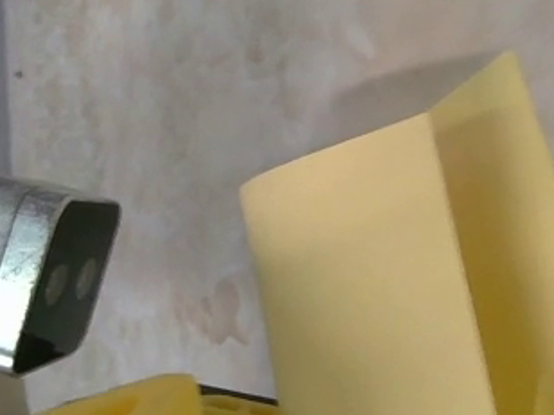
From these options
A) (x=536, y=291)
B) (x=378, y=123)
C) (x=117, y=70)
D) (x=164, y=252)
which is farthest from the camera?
(x=117, y=70)

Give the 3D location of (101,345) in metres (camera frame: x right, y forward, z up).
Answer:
(-0.109, 0.472, -0.086)

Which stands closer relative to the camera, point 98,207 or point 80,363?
point 98,207

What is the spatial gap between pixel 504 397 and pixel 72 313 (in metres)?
0.101

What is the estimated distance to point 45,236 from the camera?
15.4 cm

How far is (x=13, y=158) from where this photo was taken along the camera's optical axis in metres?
0.728

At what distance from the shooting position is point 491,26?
15.7 cm

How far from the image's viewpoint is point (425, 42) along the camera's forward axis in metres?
0.178

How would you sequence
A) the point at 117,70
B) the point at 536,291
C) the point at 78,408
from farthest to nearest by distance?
the point at 117,70 → the point at 536,291 → the point at 78,408

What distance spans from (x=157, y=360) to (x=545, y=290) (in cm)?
26.5

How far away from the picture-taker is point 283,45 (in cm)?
24.4

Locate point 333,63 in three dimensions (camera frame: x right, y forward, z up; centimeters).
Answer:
(1.8, 21.7, 4.5)

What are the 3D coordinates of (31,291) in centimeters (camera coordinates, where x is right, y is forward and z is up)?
(-4.9, 15.3, -1.7)

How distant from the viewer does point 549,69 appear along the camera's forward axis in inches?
5.65

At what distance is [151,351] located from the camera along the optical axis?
0.387 metres

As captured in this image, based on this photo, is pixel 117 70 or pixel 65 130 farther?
pixel 65 130

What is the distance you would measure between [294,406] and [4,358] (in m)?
0.062

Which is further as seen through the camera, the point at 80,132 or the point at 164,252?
the point at 80,132

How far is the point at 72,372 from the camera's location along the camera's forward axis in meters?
0.549

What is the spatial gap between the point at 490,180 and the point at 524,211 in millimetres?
12

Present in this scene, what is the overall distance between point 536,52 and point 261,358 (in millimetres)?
168

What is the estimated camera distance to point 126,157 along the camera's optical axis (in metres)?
0.408

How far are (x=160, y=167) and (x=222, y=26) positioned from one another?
0.096 meters
